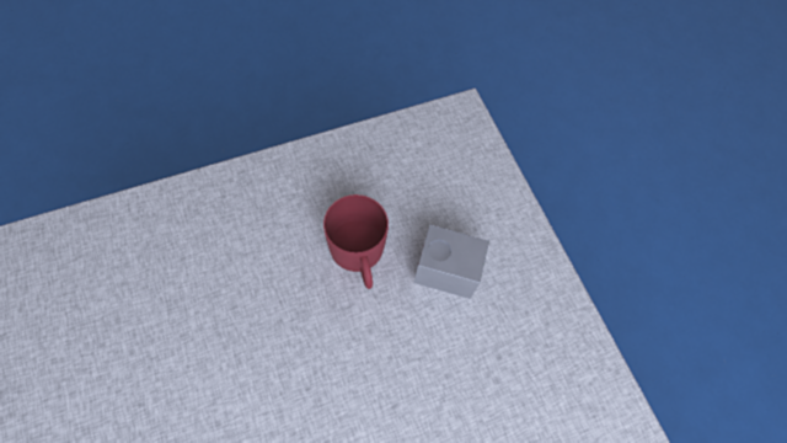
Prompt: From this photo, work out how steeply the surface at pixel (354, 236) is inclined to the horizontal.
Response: 0 degrees

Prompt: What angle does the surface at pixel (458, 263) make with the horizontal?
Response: 0 degrees

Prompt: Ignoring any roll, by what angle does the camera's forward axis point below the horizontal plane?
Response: 65 degrees

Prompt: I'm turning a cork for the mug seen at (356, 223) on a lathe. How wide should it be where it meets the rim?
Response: 7.7 cm

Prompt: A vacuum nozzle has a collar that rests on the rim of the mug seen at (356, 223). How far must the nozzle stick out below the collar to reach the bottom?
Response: 6.8 cm

